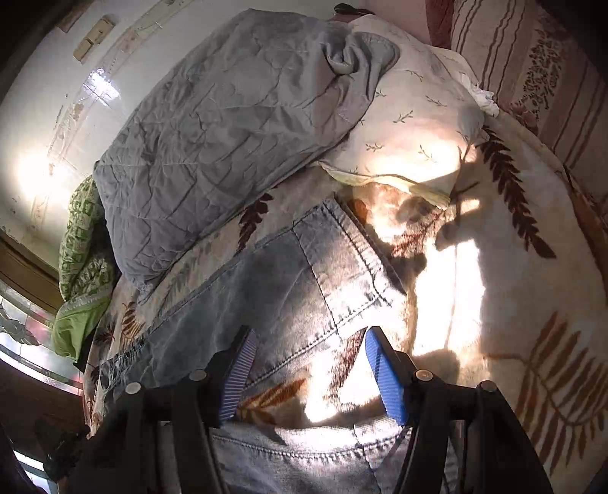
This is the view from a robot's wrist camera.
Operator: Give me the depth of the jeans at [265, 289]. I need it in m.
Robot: ~0.252 m.
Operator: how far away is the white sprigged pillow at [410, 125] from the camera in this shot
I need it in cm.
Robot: ~19.5 cm.
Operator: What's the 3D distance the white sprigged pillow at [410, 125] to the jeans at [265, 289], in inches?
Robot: ~9.4 in.
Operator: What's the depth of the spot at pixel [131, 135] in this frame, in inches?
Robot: ~12.4 in.
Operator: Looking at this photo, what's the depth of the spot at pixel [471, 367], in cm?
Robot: ~13.3 cm.
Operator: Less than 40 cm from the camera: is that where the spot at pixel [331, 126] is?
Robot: Yes.
